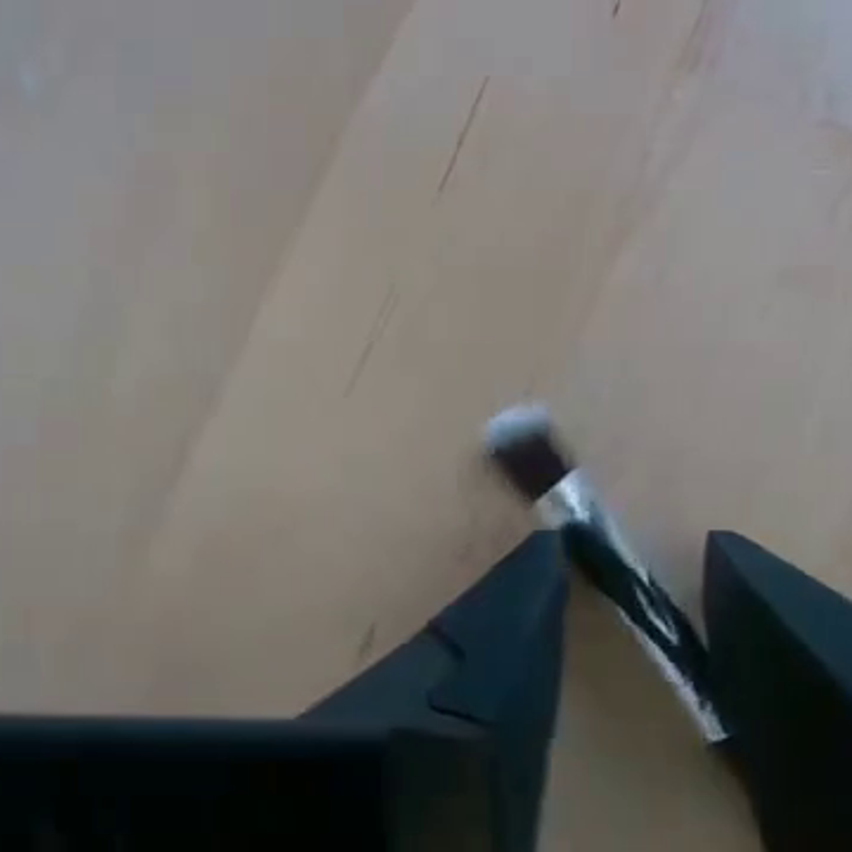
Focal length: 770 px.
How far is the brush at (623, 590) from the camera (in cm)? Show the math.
Real span ≈ 5.2 cm
Edge pixels: (504, 413), (724, 738)
Apparent span = √((724 - 504)² + (738 - 413)²) = 392 px
Distance from the camera = focal length · real span / apparent span = 770 · 5.2 / 392 = 10.2 cm
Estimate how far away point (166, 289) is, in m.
0.108
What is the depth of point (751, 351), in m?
0.112
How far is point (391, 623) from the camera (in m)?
0.101
